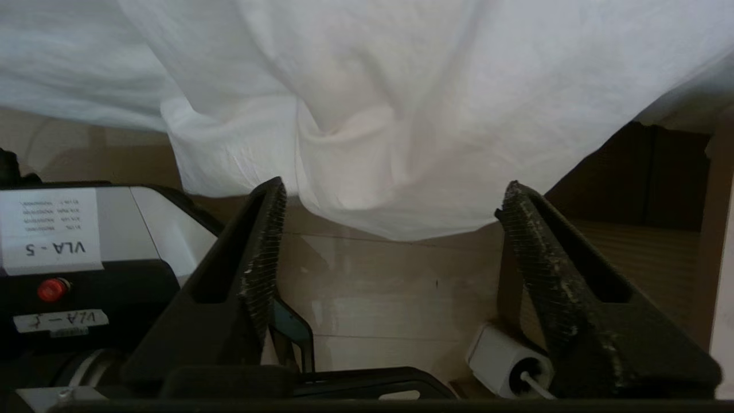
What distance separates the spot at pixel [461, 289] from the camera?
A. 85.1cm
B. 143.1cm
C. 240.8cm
A. 85.1cm

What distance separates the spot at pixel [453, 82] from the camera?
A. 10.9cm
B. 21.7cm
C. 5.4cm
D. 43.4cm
B. 21.7cm

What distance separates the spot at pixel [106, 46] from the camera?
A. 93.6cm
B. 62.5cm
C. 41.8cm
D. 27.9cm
D. 27.9cm

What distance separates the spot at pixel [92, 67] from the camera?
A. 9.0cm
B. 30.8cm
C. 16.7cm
B. 30.8cm

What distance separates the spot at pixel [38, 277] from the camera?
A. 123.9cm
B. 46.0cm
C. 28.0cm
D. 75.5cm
B. 46.0cm

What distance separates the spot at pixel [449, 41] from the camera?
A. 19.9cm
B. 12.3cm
A. 19.9cm

